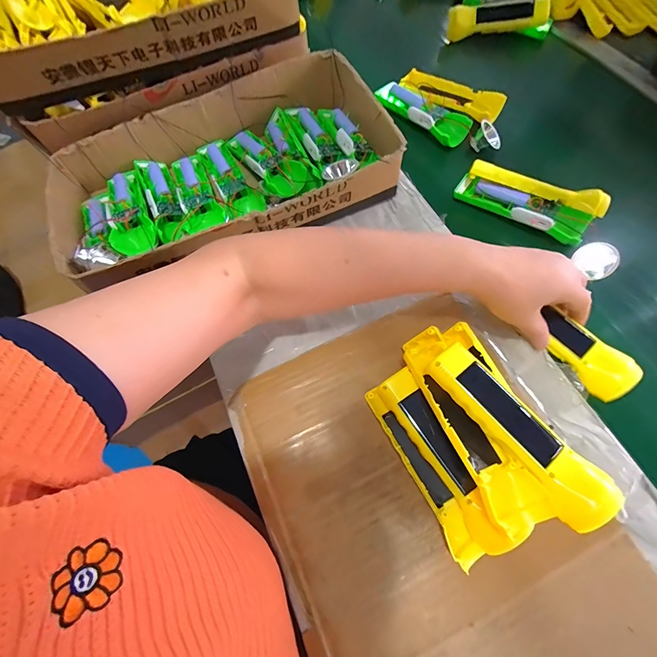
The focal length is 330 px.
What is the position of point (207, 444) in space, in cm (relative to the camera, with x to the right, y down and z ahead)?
(-19.2, 18.5, 52.9)

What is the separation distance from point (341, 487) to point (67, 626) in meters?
0.211

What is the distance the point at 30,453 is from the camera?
0.489 ft

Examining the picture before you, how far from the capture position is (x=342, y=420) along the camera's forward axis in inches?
13.40

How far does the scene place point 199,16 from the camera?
1.281 ft

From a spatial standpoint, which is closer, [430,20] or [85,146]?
[85,146]

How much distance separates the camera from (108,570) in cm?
17.1

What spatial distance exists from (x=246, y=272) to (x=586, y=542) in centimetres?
36.7

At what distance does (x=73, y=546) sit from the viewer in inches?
6.36

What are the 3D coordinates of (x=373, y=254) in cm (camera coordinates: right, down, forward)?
(3.8, -6.2, 27.8)

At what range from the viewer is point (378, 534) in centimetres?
29.7

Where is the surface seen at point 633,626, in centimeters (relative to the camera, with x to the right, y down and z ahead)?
(24.2, 23.7, 26.3)

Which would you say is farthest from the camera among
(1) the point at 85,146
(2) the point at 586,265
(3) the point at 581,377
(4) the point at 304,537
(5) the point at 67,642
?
(1) the point at 85,146

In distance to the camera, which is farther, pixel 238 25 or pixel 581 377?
pixel 238 25

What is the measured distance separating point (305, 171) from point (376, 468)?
0.357m

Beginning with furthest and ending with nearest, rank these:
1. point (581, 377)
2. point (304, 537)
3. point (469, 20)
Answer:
point (469, 20), point (581, 377), point (304, 537)

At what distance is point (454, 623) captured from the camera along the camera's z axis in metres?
0.269

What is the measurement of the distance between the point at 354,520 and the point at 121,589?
0.620 ft

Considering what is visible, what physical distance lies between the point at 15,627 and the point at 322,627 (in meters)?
0.224

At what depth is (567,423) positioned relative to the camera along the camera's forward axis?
1.078ft

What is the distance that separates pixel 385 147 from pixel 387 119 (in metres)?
0.031

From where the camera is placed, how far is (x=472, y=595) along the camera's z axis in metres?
0.275

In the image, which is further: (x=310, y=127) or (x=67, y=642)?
(x=310, y=127)
